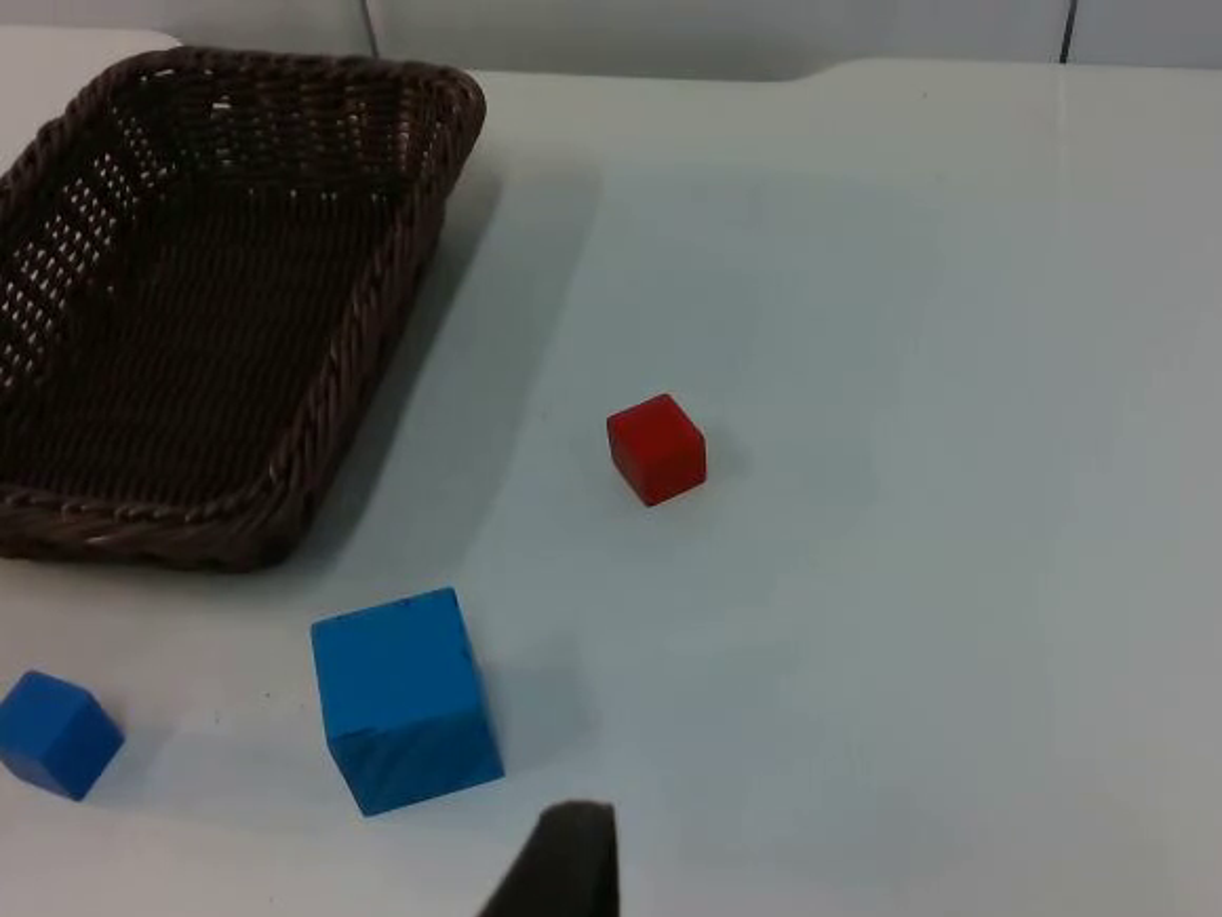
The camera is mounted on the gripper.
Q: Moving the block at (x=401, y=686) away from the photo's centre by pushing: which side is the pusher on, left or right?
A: right
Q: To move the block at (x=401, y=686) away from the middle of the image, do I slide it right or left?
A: left
